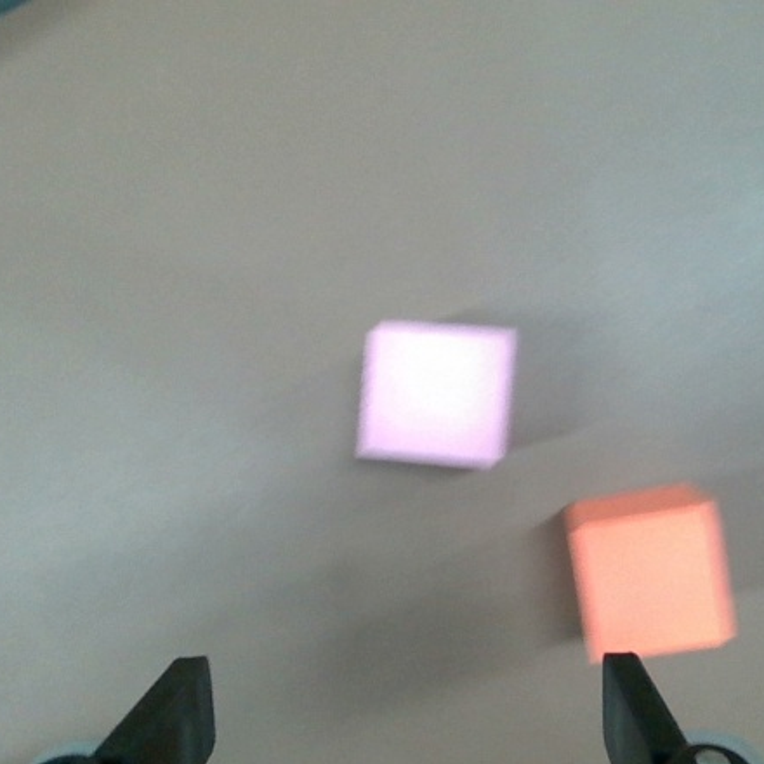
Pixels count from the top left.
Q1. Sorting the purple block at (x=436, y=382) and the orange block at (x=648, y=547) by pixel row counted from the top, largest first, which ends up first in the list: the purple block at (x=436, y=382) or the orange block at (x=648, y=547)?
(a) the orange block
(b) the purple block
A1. (a)

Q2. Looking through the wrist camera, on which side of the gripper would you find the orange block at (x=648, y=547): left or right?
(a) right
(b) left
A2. (a)

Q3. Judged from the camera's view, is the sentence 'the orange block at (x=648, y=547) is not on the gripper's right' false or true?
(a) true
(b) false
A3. (b)

